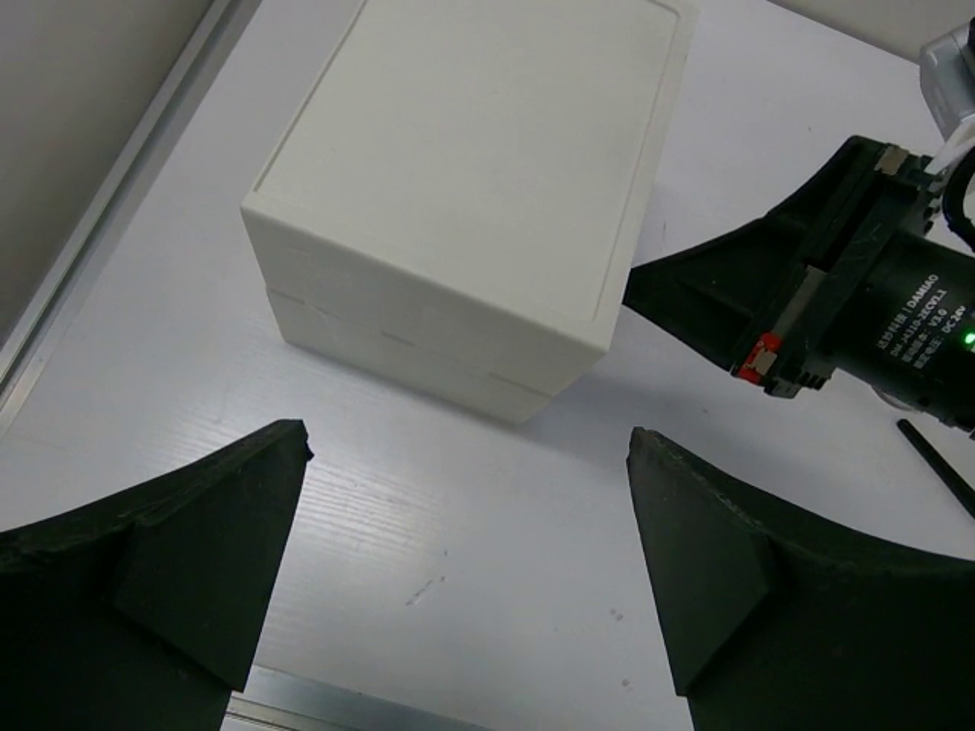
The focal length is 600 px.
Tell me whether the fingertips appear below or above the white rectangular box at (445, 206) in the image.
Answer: below
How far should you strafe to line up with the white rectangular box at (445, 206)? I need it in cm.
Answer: 1.4 left
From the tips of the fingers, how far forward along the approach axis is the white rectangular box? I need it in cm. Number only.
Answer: 14.1
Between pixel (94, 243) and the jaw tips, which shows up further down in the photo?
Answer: the jaw tips
